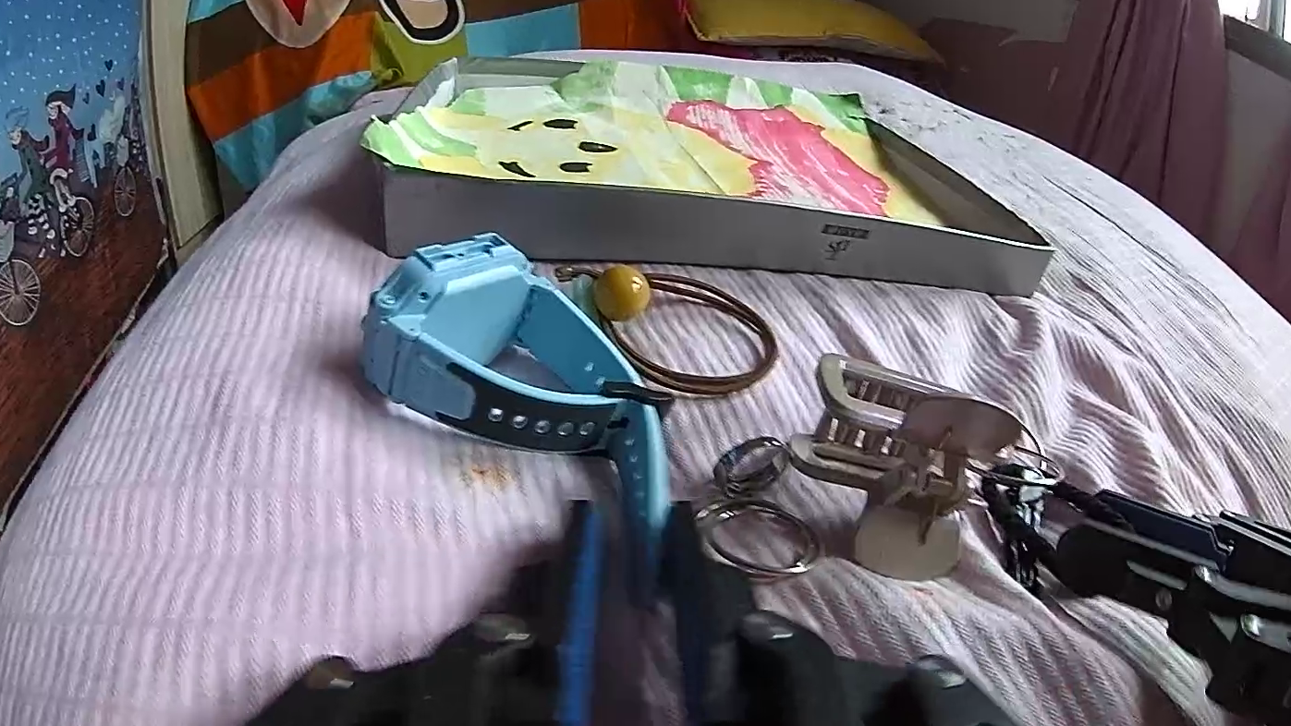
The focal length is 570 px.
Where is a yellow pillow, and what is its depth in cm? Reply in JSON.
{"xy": [723, 16], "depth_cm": 113.8}
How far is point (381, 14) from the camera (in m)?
1.01
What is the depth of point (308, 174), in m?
0.23
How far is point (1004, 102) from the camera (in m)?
1.08
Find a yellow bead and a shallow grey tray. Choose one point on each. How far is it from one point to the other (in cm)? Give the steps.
Yellow bead: pixel (620, 291), depth ≈ 18.0 cm
Shallow grey tray: pixel (990, 248), depth ≈ 24.2 cm
Gap in the image plane ≈ 18.9 cm
Depth gap = 24.2 − 18.0 = 6.2 cm
Total distance = √(gap in the image plane² + depth gap²) = √(18.9² + 6.2²) = 19.9 cm
